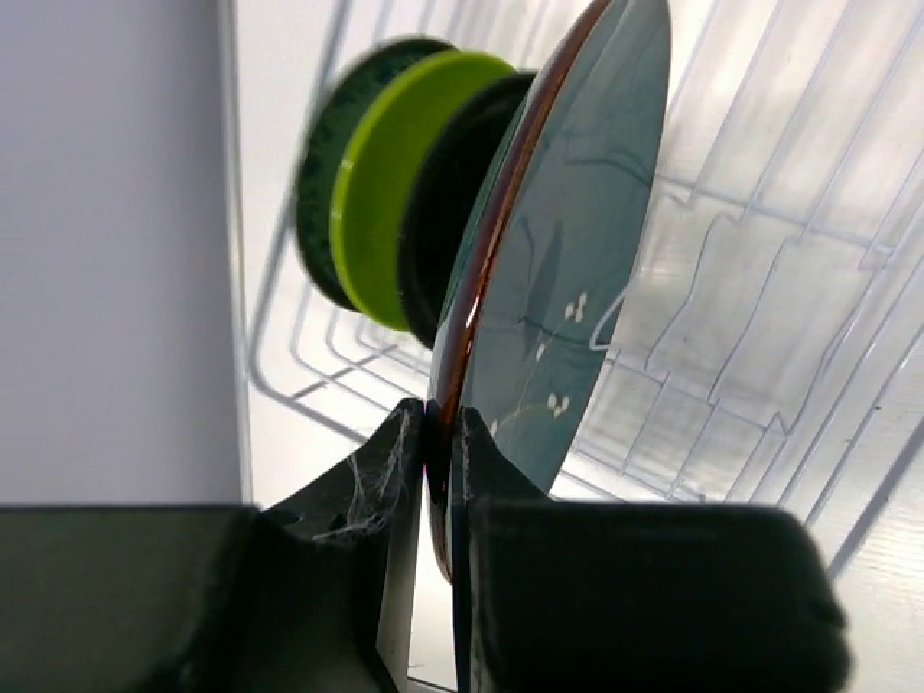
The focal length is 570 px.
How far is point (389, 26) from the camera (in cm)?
38.0
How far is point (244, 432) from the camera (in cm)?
48.3
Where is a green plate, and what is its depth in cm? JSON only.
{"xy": [393, 137], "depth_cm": 25.2}
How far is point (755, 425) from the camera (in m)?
0.337
